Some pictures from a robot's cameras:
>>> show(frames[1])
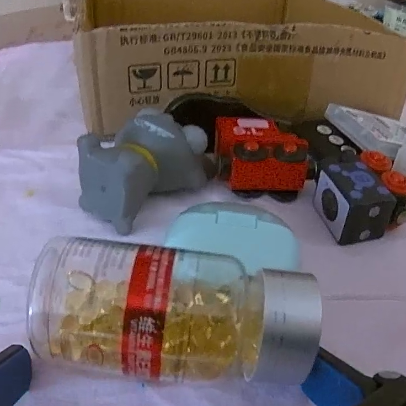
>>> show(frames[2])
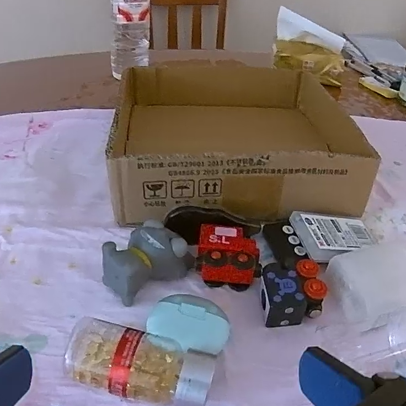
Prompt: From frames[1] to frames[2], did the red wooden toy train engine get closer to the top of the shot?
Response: no

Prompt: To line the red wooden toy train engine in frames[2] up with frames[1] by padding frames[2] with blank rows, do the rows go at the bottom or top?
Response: bottom

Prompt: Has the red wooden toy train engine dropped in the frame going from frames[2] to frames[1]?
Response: no

